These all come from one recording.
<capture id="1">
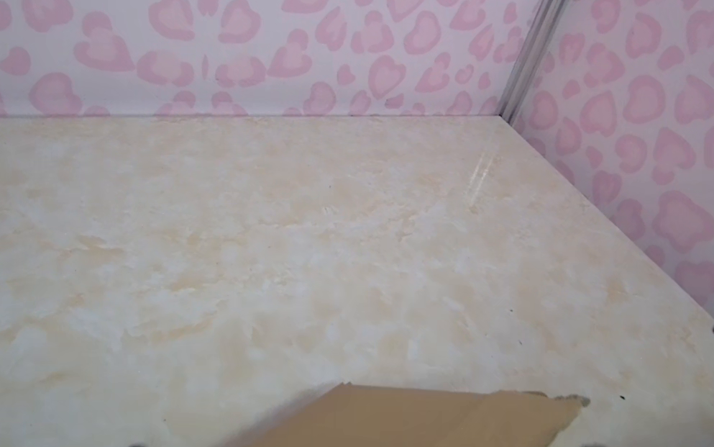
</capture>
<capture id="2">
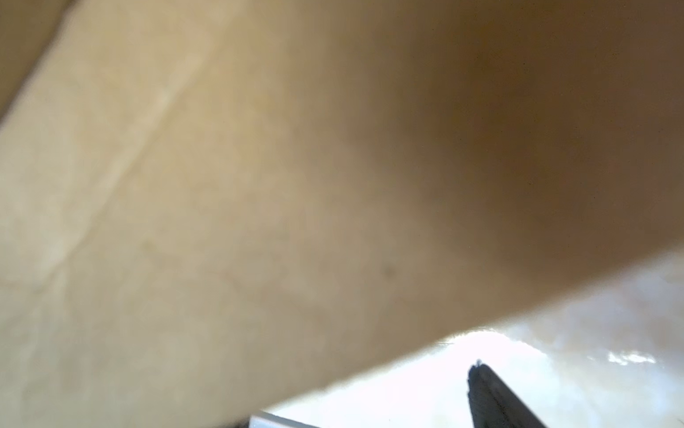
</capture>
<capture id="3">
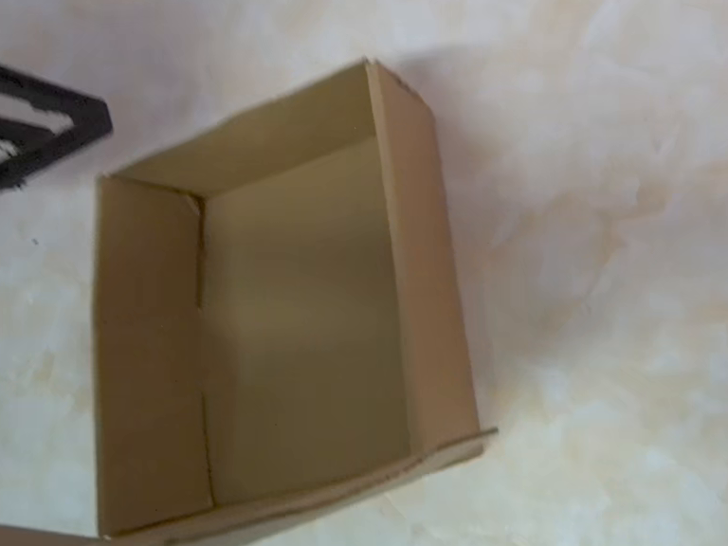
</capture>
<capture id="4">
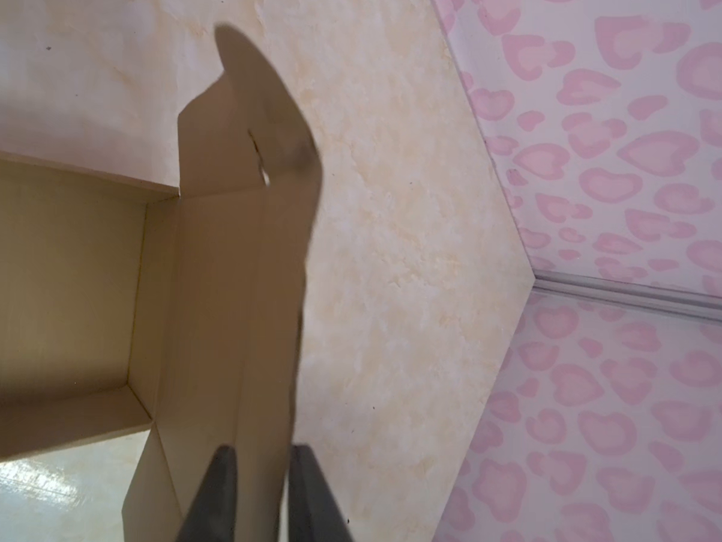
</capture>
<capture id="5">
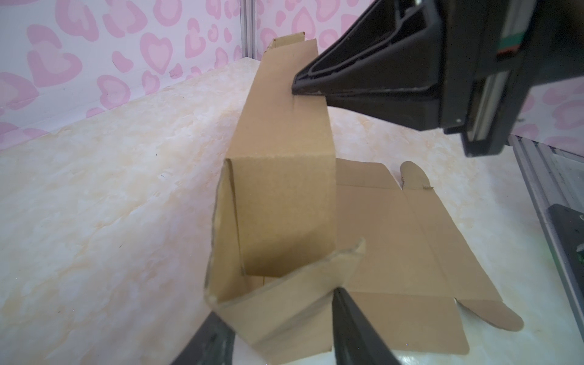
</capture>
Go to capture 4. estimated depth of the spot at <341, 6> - 405 mm
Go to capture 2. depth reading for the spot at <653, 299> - 123 mm
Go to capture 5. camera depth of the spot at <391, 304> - 198 mm
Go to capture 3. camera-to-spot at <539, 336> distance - 260 mm
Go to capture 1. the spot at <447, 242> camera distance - 632 mm
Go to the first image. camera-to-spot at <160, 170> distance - 599 mm
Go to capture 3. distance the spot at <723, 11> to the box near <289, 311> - 240 mm
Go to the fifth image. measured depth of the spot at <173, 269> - 209 mm
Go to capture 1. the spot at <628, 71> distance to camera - 781 mm
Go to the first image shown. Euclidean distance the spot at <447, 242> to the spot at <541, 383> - 198 mm
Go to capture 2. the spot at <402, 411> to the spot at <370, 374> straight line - 28 mm
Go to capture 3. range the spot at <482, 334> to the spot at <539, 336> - 27 mm
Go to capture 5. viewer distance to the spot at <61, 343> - 163 mm
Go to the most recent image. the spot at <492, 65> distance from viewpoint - 72 mm
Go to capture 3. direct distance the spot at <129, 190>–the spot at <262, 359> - 100 mm
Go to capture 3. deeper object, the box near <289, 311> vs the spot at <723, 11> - the box near <289, 311>
